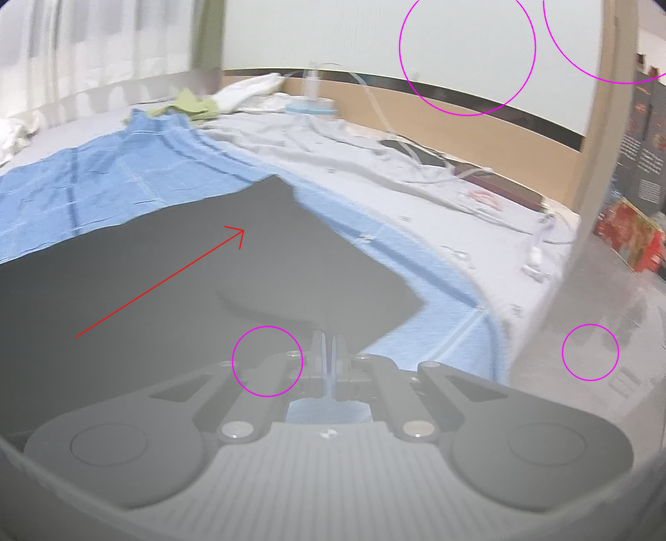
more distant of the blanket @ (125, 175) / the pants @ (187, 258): The blanket
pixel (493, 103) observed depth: 494mm
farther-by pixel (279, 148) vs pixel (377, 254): 208mm
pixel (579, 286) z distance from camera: 1141mm
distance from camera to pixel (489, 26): 418mm
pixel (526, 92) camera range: 428mm
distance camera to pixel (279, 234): 254mm
